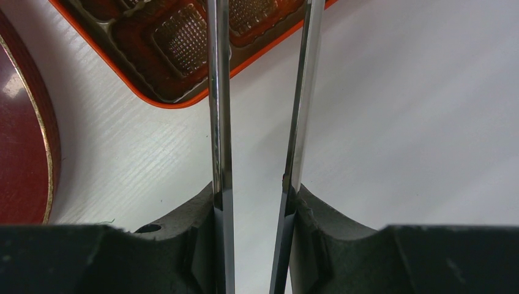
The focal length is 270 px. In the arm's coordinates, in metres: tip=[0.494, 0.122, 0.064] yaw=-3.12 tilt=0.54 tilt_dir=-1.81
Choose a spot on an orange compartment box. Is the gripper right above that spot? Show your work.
Orange compartment box: at (146, 35)
Spot straight below the gripper: (245, 145)
Gap right in the picture ≈ -0.058 m
Gap up in the picture ≈ 0.075 m
Picture right, in the arm's axes = (cos(yaw), sin(yaw)) = (cos(-3.12), sin(-3.12)) = (-1.000, -0.022)
Picture up, in the arm's axes = (-sin(yaw), cos(yaw)) = (0.022, -1.000)
Move = gap right * picture right + gap up * picture up = -0.058 * (-1.000, -0.022) + 0.075 * (0.022, -1.000) = (0.060, -0.074) m
New position = tip + move = (0.494, 0.122) + (0.060, -0.074) = (0.554, 0.048) m
Length of the move = sqrt(0.060^2 + (-0.074)^2) = 0.095 m
Lined up (within 0.02 m)? 0.095 >= 0.02, so no
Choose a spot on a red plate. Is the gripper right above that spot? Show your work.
Red plate: at (29, 137)
Spot straight below the gripper: (245, 145)
Gap right in the picture ≈ -0.144 m
Gap up in the picture ≈ 0.013 m
Picture right, in the arm's axes = (cos(yaw), sin(yaw)) = (cos(-3.12), sin(-3.12)) = (-1.000, -0.022)
Picture up, in the arm's axes = (-sin(yaw), cos(yaw)) = (0.022, -1.000)
Move = gap right * picture right + gap up * picture up = -0.144 * (-1.000, -0.022) + 0.013 * (0.022, -1.000) = (0.144, -0.010) m
New position = tip + move = (0.494, 0.122) + (0.144, -0.010) = (0.638, 0.112) m
Length of the move = sqrt(0.144^2 + (-0.010)^2) = 0.144 m
Lined up (within 0.02 m)? 0.144 >= 0.02, so no
